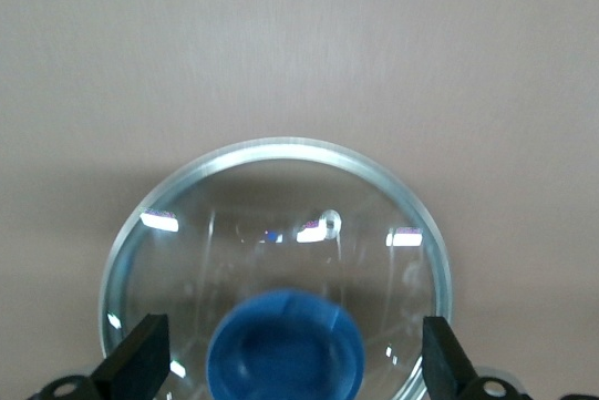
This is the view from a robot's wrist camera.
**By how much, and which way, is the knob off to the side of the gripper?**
left: 6 millimeters

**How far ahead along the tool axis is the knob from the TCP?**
approx. 11 millimeters

